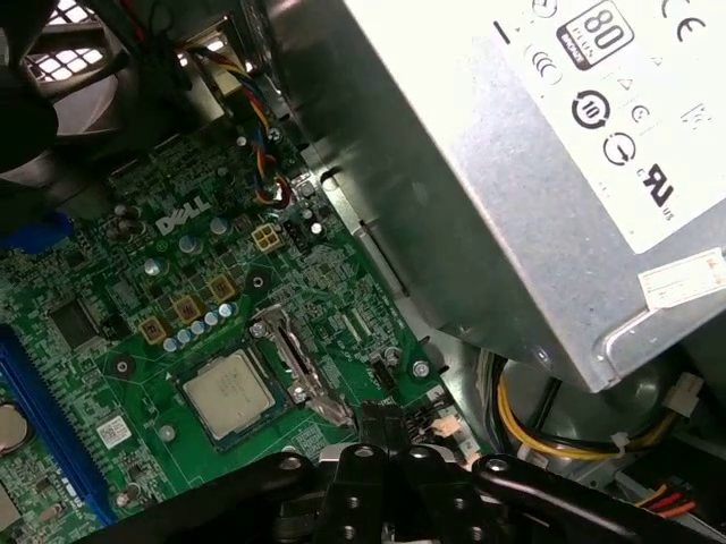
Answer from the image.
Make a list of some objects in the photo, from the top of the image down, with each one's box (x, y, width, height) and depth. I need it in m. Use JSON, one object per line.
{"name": "black cooling fan", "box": [0, 0, 188, 247], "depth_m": 0.153}
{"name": "green motherboard", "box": [0, 120, 446, 423], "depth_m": 0.211}
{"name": "red cable", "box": [275, 179, 18, 31], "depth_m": 0.216}
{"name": "blue plastic slot", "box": [0, 212, 74, 43], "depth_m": 0.200}
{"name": "blue plastic slot", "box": [0, 324, 117, 203], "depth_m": 0.200}
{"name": "yellow black cable bundle", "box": [478, 355, 200, 106], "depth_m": 0.208}

